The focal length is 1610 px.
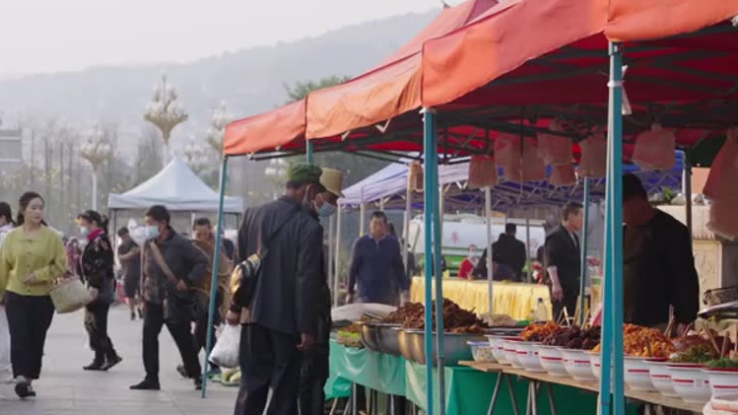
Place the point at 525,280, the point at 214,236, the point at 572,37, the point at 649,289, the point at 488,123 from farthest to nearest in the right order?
the point at 525,280, the point at 214,236, the point at 488,123, the point at 649,289, the point at 572,37

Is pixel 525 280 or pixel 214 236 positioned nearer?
pixel 214 236

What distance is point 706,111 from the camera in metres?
11.0

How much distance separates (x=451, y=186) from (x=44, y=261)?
11.5 m

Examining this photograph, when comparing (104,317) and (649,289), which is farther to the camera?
(104,317)

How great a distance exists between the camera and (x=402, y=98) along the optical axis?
9.92 meters

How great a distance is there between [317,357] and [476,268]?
18700 millimetres

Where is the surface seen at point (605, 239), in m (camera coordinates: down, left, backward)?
(0.13, -0.98, -6.66)

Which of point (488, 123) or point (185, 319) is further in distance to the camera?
point (185, 319)

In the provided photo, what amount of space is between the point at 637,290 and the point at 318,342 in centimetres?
268

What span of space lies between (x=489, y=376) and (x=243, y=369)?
82.8 inches

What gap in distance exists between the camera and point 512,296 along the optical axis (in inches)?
832

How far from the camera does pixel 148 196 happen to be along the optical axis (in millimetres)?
33164

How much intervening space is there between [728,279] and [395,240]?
623cm

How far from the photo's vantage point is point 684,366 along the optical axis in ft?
23.1

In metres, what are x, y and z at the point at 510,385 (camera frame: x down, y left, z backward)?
(1.11, -0.89, -10.02)

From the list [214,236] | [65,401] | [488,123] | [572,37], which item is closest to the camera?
[572,37]

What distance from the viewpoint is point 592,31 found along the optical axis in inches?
254

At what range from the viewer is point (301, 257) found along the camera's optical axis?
11.3 m

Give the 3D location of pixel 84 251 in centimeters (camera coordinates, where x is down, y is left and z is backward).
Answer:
(52, 334, -1878)

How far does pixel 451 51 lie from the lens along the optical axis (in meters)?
8.71

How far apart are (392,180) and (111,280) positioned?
7.96 metres

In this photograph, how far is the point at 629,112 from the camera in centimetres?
682
